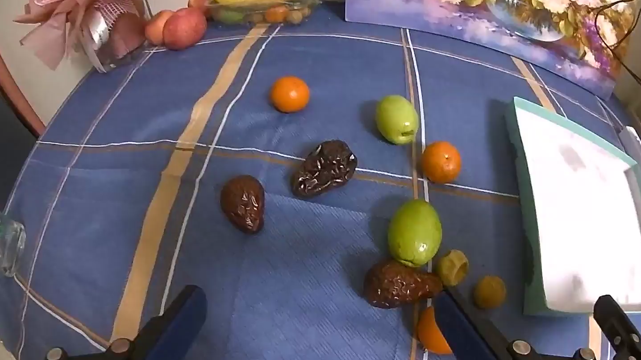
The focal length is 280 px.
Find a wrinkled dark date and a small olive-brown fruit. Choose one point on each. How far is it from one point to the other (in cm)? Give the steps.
Wrinkled dark date: pixel (399, 284), depth ≈ 15.8 cm
Small olive-brown fruit: pixel (489, 291), depth ≈ 16.1 cm
Offset across the image ≈ 7.4 cm
Depth offset = 16.1 − 15.8 = 0.3 cm
Total distance = √(offset across the image² + depth offset²) = √(7.4² + 0.3²) = 7.4 cm
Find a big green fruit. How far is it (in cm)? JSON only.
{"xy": [414, 232], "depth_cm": 17.0}
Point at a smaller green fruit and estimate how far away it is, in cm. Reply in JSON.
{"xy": [397, 119], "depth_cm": 21.8}
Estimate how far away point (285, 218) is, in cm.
21.2
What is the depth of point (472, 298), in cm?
17.5
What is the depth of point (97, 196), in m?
0.229
